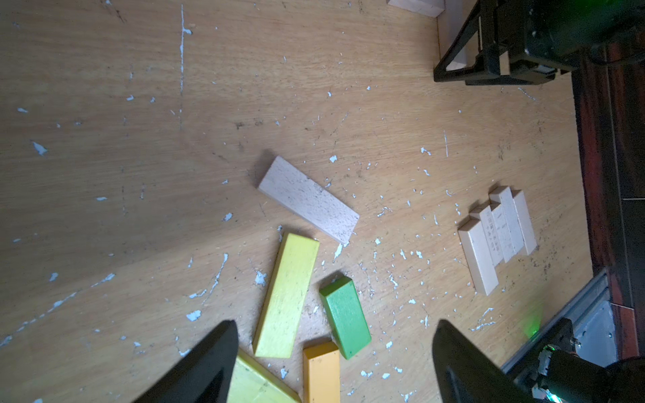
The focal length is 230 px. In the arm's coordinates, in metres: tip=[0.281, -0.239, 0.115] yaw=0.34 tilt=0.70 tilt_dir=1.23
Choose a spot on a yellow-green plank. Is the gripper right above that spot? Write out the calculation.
Yellow-green plank: at (286, 296)
Where the gripper would land: (275, 279)
Offset right in the picture ≈ 0.009 m
Offset up in the picture ≈ -0.013 m
Picture right, in the arm's axes = (cos(yaw), sin(yaw)) = (cos(0.34), sin(0.34)) = (0.943, 0.333)
Picture up, in the arm's axes = (-sin(yaw), cos(yaw)) = (-0.333, 0.943)
Move = offset right × picture right + offset up × picture up = 0.009 × (0.943, 0.333) + (-0.013) × (-0.333, 0.943) = (0.013, -0.009) m
New position = tip + move = (0.281, -0.239) + (0.013, -0.009) = (0.294, -0.248) m
Length of the move = √(0.013² + (-0.009)²) = 0.016 m
Lined up (within 0.02 m)? 0.016 < 0.02, so yes
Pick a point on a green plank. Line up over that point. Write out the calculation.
Green plank: at (345, 318)
Where the gripper would land: (275, 279)
Offset right in the picture ≈ 0.063 m
Offset up in the picture ≈ -0.038 m
Picture right, in the arm's axes = (cos(yaw), sin(yaw)) = (cos(0.34), sin(0.34)) = (0.943, 0.333)
Picture up, in the arm's axes = (-sin(yaw), cos(yaw)) = (-0.333, 0.943)
Move = offset right × picture right + offset up × picture up = 0.063 × (0.943, 0.333) + (-0.038) × (-0.333, 0.943) = (0.072, -0.015) m
New position = tip + move = (0.281, -0.239) + (0.072, -0.015) = (0.353, -0.254) m
Length of the move = √(0.072² + (-0.015)²) = 0.074 m
Lined up before the move (within 0.02 m)? 0.074 ≥ 0.02, so no
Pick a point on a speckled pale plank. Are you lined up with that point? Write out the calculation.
Speckled pale plank: at (309, 198)
Where the gripper would land: (275, 279)
Offset right in the picture ≈ 0.029 m
Offset up in the picture ≈ 0.060 m
Picture right, in the arm's axes = (cos(yaw), sin(yaw)) = (cos(0.34), sin(0.34)) = (0.943, 0.333)
Picture up, in the arm's axes = (-sin(yaw), cos(yaw)) = (-0.333, 0.943)
Move = offset right × picture right + offset up × picture up = 0.029 × (0.943, 0.333) + 0.060 × (-0.333, 0.943) = (0.007, 0.066) m
New position = tip + move = (0.281, -0.239) + (0.007, 0.066) = (0.288, -0.173) m
Length of the move = √(0.007² + 0.066²) = 0.066 m
Lined up (within 0.02 m)? 0.066 ≥ 0.02, so no
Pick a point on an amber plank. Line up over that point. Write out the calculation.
Amber plank: at (321, 373)
Where the gripper would land: (275, 279)
Offset right in the picture ≈ 0.040 m
Offset up in the picture ≈ -0.078 m
Picture right, in the arm's axes = (cos(yaw), sin(yaw)) = (cos(0.34), sin(0.34)) = (0.943, 0.333)
Picture up, in the arm's axes = (-sin(yaw), cos(yaw)) = (-0.333, 0.943)
Move = offset right × picture right + offset up × picture up = 0.040 × (0.943, 0.333) + (-0.078) × (-0.333, 0.943) = (0.064, -0.060) m
New position = tip + move = (0.281, -0.239) + (0.064, -0.060) = (0.345, -0.299) m
Length of the move = √(0.064² + (-0.060)²) = 0.088 m
Lined up before the move (within 0.02 m)? 0.088 ≥ 0.02, so no
